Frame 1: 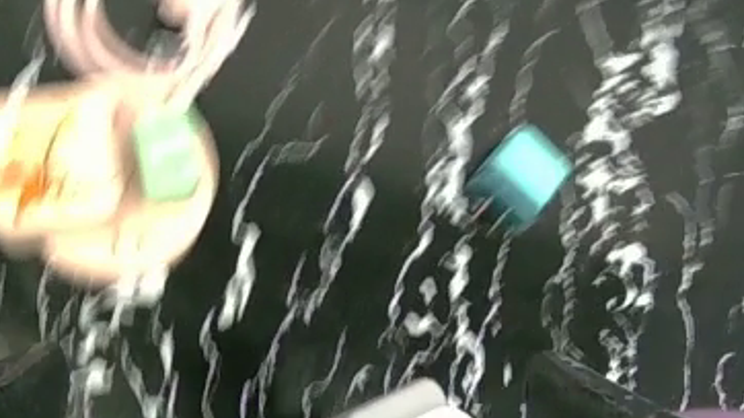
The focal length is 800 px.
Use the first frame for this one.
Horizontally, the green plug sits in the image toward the left.
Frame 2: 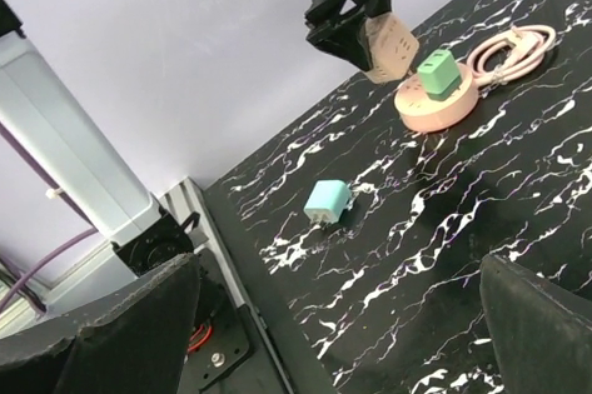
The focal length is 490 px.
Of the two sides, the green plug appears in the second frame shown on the right.
